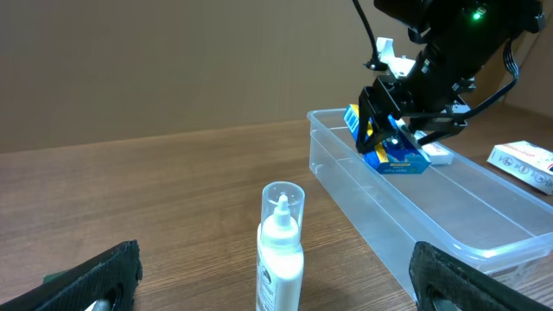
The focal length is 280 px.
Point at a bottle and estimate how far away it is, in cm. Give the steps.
Pixel: (279, 229)
Edge pixels: (257, 246), (301, 246)
Span in the image = 301 - 257 = 44 px
Physical span ≈ 3.0 cm
Depth = focal length * physical span / span in the image = 280 * 3.0 / 44 = 19.1 cm
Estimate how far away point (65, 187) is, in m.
0.420
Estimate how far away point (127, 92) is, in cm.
52.3
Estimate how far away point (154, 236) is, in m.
0.341
